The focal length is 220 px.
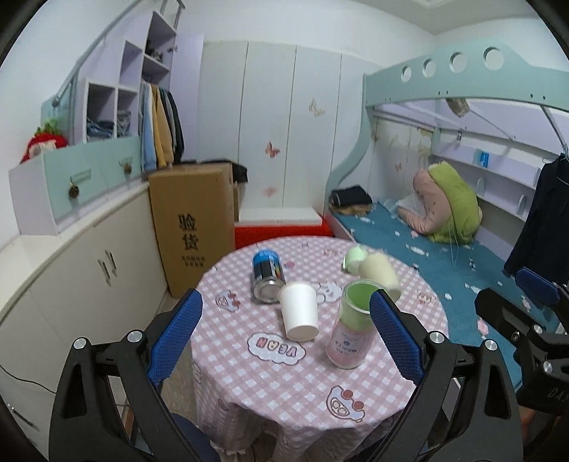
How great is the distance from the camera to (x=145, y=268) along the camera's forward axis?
1008 mm

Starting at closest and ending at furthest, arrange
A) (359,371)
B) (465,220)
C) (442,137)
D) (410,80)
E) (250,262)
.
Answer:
(359,371) < (250,262) < (410,80) < (465,220) < (442,137)

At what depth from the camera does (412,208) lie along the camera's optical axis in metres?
1.569

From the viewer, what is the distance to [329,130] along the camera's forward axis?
66.70 inches

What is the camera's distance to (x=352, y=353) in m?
0.266

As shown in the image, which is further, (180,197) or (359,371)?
(180,197)

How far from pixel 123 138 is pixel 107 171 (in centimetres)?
21.7

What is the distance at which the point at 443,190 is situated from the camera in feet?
4.330

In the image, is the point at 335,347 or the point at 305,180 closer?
the point at 335,347

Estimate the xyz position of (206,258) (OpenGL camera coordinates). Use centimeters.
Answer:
(-45.4, -15.9, -122.9)

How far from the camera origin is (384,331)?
0.090 m

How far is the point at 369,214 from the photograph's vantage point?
175.4 cm

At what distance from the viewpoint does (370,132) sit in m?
1.699

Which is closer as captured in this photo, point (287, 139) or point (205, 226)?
point (205, 226)

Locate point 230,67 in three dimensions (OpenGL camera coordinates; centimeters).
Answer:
(-43.3, 130.3, -136.1)

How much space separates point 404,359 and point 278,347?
0.300m

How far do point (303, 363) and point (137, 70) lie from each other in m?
1.543

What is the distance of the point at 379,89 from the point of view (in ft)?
4.292

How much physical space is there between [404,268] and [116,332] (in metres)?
1.084

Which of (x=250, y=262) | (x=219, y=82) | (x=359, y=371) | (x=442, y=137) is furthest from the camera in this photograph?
(x=442, y=137)

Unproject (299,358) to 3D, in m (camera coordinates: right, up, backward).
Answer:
(0.023, -0.202, -0.308)

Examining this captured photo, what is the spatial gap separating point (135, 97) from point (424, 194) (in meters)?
2.102

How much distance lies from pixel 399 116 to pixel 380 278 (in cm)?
190.4
